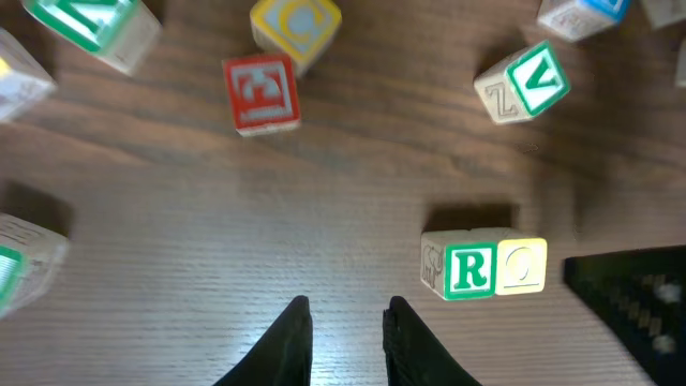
Operator: Printing this photo line by line beginning at the top, would the pale yellow-faced cube near (522, 252) start printing earlier than the red-framed cube near (261, 75)?
Robot: no
Operator: If the red-framed cube near (261, 75) and the pale yellow-faced cube near (522, 252) were accidentally swapped, on which side of the pale yellow-faced cube near (522, 252) would the red-framed cube near (261, 75) then be, right or left?
Robot: right
Operator: A lid slides in horizontally and hides the pale yellow-faced cube near (522, 252) only after hiding the red-framed cube near (261, 75). From which side of the image does it enter: right or left?
Robot: left
Operator: If you cropped rows off the top of the photo one at a time, which of the red-framed cube near (261, 75) or the pale yellow-faced cube near (522, 252) would disappear first?
Robot: the red-framed cube
